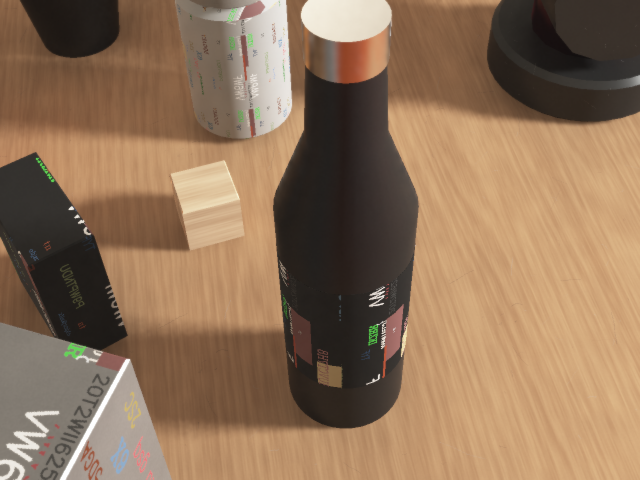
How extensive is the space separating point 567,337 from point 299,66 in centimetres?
27.9

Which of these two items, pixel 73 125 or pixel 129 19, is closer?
pixel 73 125

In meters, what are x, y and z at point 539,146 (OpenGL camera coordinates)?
(0.144, 0.061, -0.577)

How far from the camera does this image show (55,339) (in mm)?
270

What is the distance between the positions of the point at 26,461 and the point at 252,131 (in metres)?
0.359

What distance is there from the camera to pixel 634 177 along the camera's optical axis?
55.8 centimetres

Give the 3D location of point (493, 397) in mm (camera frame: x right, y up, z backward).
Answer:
(91, -82, -459)

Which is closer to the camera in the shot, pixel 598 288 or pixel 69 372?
pixel 69 372

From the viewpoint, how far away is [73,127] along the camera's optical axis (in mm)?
598

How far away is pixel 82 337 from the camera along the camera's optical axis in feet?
1.525

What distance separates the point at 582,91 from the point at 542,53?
39 millimetres

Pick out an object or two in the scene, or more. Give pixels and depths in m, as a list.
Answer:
- bottle (345,223): 0.335 m
- box (56,256): 0.415 m

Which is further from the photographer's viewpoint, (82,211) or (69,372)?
(82,211)

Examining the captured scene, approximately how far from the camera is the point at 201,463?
438mm

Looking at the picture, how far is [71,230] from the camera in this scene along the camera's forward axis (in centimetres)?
42.2

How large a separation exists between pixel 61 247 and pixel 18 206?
0.037m

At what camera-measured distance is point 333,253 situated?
0.342 meters

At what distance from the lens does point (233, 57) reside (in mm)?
528
